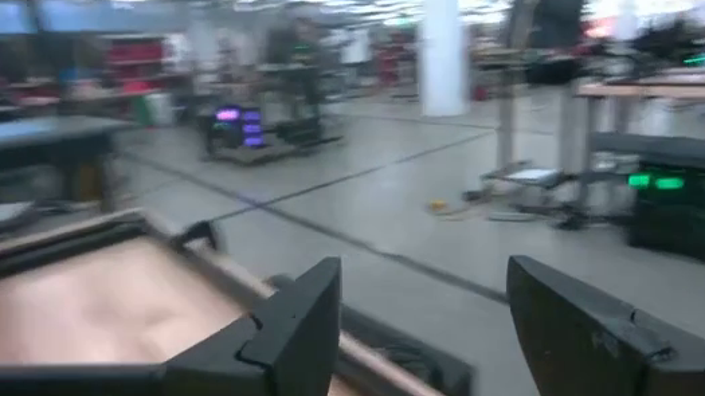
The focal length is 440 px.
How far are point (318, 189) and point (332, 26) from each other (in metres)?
2.735

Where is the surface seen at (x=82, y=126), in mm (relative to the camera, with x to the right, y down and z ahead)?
(-666, -177, 1122)

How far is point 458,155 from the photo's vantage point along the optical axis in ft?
14.529

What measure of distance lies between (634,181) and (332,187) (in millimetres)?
2377

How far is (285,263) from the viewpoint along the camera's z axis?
2585 mm

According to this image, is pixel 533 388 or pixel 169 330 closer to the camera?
pixel 169 330

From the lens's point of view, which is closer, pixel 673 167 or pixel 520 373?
pixel 520 373

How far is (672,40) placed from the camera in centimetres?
253.0

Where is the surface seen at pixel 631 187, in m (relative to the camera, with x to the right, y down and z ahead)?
(1.499, -0.058, 2.233)

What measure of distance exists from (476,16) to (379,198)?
2916 mm

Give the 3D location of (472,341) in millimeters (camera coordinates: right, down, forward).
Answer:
(476, 570, 1704)

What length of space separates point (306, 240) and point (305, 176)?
4.891ft

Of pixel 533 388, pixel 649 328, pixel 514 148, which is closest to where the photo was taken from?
pixel 649 328

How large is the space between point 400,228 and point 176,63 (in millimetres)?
3885

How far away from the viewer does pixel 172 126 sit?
562.8 centimetres

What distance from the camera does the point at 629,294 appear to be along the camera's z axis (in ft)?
6.124

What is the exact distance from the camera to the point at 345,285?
2.268m

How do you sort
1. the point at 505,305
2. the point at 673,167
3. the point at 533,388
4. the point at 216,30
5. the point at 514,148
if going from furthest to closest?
1. the point at 216,30
2. the point at 514,148
3. the point at 673,167
4. the point at 505,305
5. the point at 533,388

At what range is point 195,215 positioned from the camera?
11.636 feet

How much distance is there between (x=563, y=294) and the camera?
7.8 centimetres

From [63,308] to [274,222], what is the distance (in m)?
2.701

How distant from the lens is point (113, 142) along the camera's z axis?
44.36 inches

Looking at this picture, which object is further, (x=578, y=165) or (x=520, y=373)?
(x=578, y=165)
